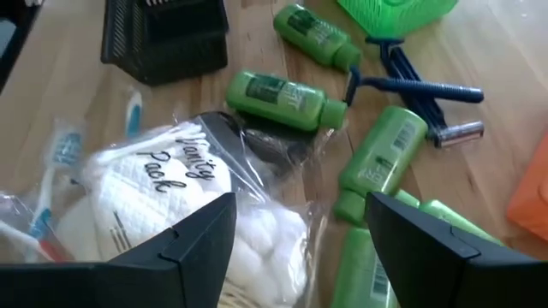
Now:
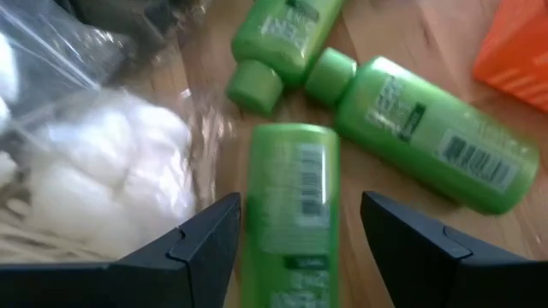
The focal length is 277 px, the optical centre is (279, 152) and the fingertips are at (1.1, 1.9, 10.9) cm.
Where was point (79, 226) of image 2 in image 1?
[243, 277]
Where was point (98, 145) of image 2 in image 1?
[259, 230]
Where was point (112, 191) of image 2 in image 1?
[262, 259]
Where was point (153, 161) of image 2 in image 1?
[287, 244]
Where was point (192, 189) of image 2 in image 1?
[306, 267]
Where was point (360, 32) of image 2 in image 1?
[423, 178]
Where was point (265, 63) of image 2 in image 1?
[359, 194]
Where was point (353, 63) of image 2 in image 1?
[417, 201]
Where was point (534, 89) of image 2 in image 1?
out of view
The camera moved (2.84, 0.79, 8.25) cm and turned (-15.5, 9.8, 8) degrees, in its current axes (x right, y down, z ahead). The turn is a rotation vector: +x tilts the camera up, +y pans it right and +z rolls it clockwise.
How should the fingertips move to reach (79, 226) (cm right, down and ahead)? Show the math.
Match in image 1: (243, 277)
Lens distortion: small
Corrected for the turn = (243, 277) rotated by (15.5, -9.8, -8) degrees = (210, 204)
Shift in x = 210 - 79 = 131 px
Pixels from centre = 210 - 279 = -69 px
Depth = (focal length * move right - pixels from centre * move ahead) / shift = (277 * 2.84 - (-69) * 8.25) / 131 = (786.68 - (-569.25)) / 131 = 1355.93 / 131 = 10.4 cm
Right of the camera = (x - centre x) * depth / focal length = (79 - 279) * 10.4 / 277 = -7.5 cm
Down from the camera = (y - centre y) * depth / focal length = (226 - 152) * 10.4 / 277 = 2.8 cm
Offset = (right, down, depth) - fingertips = (-7.5, 2.8, 10.4) - (1.1, 1.9, 10.9) = (-8.6, 0.9, -0.5) cm
Between the fingers? no
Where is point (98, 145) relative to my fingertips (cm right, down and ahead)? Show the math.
Match in image 1: (259, 230)
Lens distortion: small
Corrected for the turn = (259, 230) rotated by (15.5, -9.8, -8) degrees = (218, 159)
Shift in x = 218 - 98 = 120 px
Pixels from centre = 218 - 279 = -61 px
Depth = (focal length * move right - pixels from centre * move ahead) / shift = (277 * 2.84 - (-61) * 8.25) / 120 = (786.68 - (-503.25)) / 120 = 1289.93 / 120 = 10.7 cm
Right of the camera = (x - centre x) * depth / focal length = (98 - 279) * 10.7 / 277 = -7.0 cm
Down from the camera = (y - centre y) * depth / focal length = (145 - 152) * 10.7 / 277 = -0.3 cm
Offset = (right, down, depth) - fingertips = (-7.0, -0.3, 10.7) - (1.1, 1.9, 10.9) = (-8.1, -2.2, -0.2) cm
Between the fingers? no
